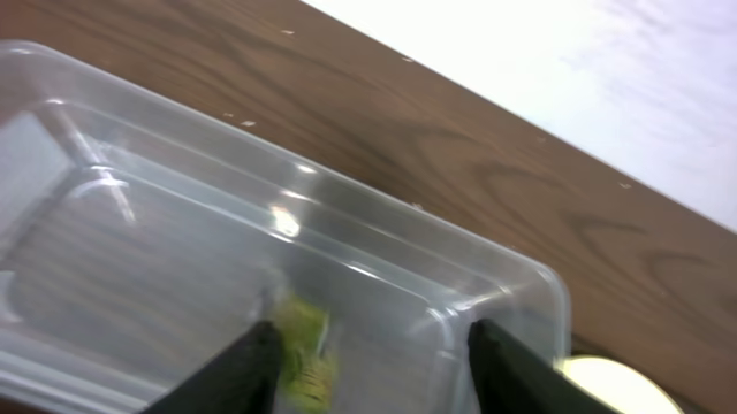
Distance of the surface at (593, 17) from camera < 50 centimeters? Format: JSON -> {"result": true}
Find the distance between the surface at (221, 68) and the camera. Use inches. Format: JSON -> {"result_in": 12.8}
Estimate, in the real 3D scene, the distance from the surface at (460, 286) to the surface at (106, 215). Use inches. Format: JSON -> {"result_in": 9.6}
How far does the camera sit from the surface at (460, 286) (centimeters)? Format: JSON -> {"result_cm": 26.3}
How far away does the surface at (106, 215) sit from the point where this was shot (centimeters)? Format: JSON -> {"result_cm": 24.8}
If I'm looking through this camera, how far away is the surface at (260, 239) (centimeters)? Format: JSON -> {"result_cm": 27.1}
